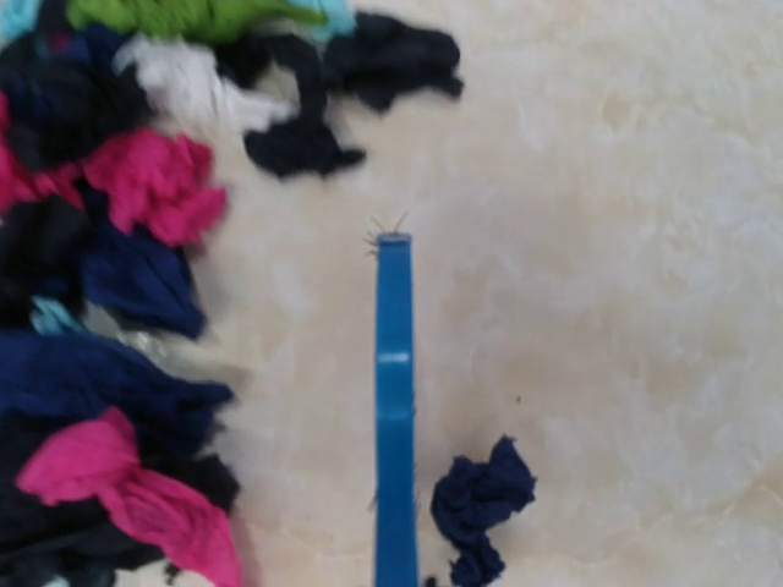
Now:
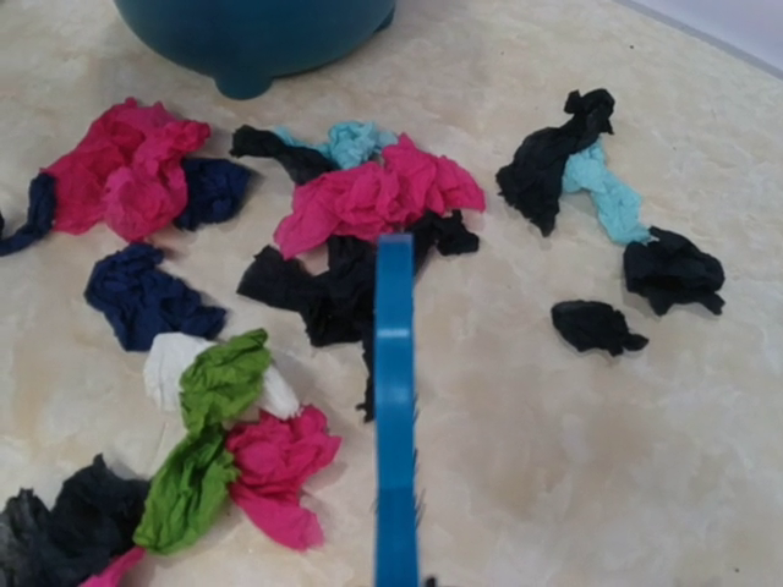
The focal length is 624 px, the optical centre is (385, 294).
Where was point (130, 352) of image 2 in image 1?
out of view
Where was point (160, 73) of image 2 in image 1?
out of view
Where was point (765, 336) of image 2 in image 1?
[522, 113]
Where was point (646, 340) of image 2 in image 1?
[362, 148]
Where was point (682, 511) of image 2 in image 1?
[440, 346]
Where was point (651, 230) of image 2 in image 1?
[355, 10]
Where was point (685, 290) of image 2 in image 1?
[408, 75]
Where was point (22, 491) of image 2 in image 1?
out of view
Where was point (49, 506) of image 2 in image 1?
out of view
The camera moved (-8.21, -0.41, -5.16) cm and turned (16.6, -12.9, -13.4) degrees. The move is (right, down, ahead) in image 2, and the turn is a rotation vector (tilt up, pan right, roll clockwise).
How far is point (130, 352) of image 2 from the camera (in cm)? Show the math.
Same point in image 1: out of view, so can't triangulate
Estimated depth ≈ 30.1 cm
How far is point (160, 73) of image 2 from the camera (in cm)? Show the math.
Same point in image 1: out of view, so can't triangulate
Estimated depth ≈ 40.0 cm
